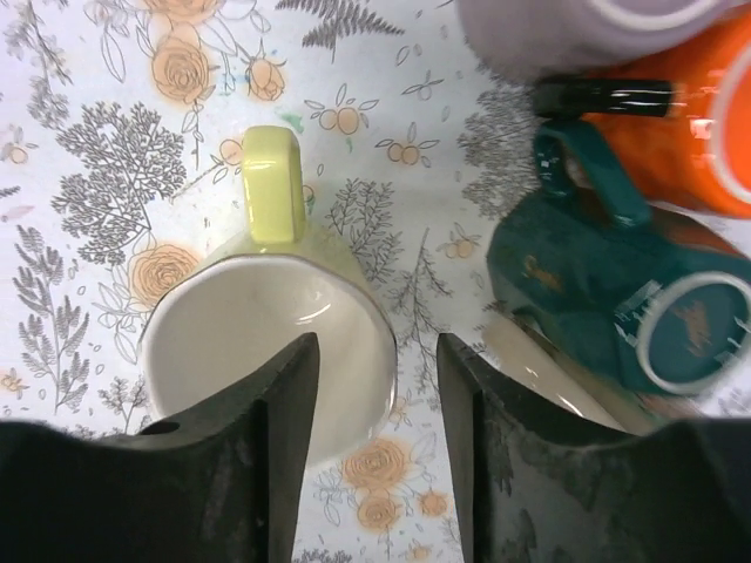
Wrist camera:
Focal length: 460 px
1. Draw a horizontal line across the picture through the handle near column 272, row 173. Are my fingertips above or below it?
below
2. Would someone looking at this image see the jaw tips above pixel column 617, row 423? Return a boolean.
true
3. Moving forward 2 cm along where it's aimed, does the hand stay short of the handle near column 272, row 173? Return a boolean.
true
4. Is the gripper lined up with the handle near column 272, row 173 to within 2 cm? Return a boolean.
false
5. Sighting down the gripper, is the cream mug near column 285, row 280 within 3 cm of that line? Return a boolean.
false
